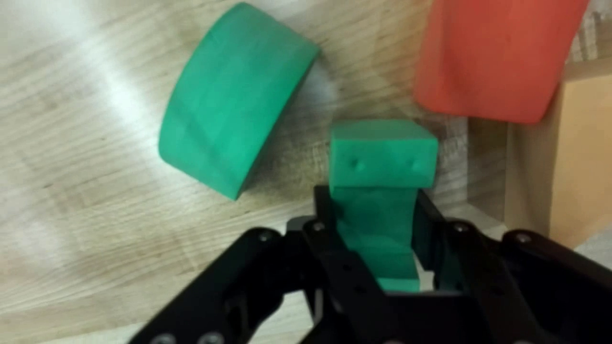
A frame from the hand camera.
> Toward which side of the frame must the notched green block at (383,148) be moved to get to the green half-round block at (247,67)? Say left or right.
left
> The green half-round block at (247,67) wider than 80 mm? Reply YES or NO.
NO
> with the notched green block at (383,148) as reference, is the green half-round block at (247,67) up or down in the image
up
